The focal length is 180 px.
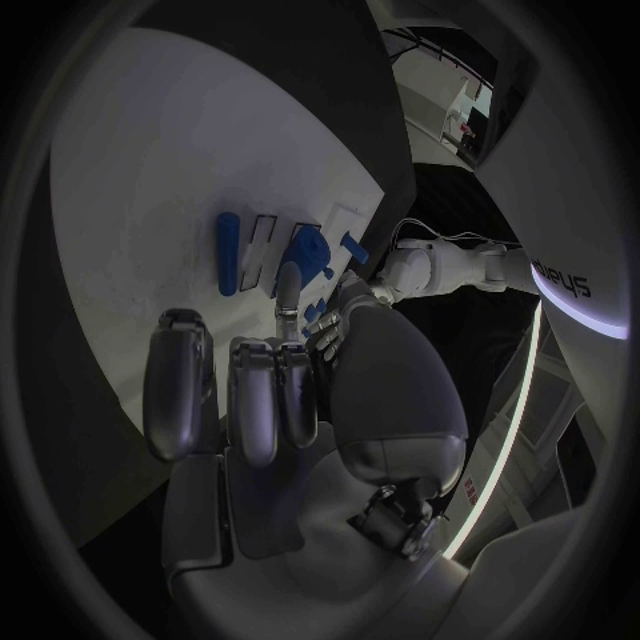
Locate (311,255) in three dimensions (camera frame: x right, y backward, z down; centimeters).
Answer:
(-0.4, -14.3, -4.2)

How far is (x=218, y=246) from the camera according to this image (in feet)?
0.337

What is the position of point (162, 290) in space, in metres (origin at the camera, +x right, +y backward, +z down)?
(-0.097, -0.088, -0.015)

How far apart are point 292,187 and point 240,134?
0.197 feet

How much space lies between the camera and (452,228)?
0.939m

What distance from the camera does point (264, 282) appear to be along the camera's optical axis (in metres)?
0.157

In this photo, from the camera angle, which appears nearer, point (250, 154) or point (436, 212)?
point (250, 154)

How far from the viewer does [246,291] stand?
0.536 ft

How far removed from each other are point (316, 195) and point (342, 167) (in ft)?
0.130

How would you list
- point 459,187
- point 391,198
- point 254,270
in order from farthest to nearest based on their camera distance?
1. point 459,187
2. point 391,198
3. point 254,270

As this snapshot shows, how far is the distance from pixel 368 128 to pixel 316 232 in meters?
0.118

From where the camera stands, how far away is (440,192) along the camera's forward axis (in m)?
0.952

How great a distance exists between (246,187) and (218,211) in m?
0.022

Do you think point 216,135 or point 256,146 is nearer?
point 216,135

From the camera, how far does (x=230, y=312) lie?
159 millimetres

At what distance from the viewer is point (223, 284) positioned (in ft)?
0.396

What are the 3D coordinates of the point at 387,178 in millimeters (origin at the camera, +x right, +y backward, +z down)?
(122, -257, -194)

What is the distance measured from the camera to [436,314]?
90.0 cm

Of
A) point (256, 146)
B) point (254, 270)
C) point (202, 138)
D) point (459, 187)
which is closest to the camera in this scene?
point (202, 138)

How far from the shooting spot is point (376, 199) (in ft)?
0.904

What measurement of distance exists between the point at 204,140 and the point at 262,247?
0.074 metres

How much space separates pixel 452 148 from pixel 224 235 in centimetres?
178.6

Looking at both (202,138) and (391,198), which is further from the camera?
(391,198)
